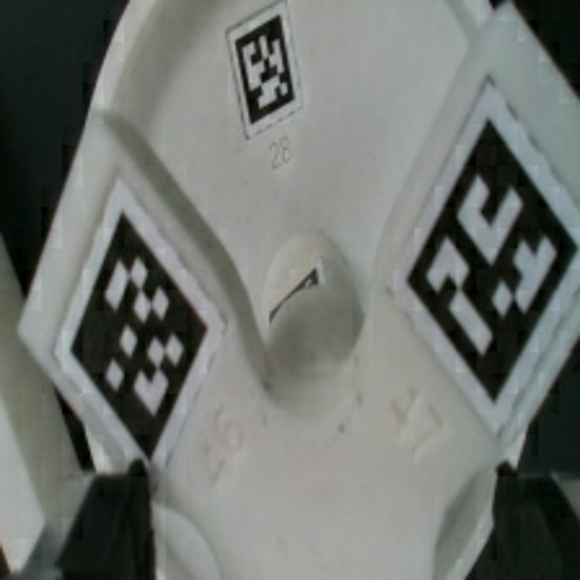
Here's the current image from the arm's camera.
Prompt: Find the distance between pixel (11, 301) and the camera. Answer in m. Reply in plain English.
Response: Pixel (11, 301) is at a depth of 0.178 metres.

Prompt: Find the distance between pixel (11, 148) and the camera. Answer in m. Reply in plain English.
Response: Pixel (11, 148) is at a depth of 0.176 metres.

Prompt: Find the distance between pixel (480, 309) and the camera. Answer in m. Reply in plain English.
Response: Pixel (480, 309) is at a depth of 0.062 metres.

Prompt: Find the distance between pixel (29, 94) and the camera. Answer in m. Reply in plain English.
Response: Pixel (29, 94) is at a depth of 0.173 metres.

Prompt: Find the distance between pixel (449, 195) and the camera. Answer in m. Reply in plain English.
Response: Pixel (449, 195) is at a depth of 0.061 metres.

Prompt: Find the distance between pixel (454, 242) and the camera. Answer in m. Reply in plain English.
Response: Pixel (454, 242) is at a depth of 0.062 metres.

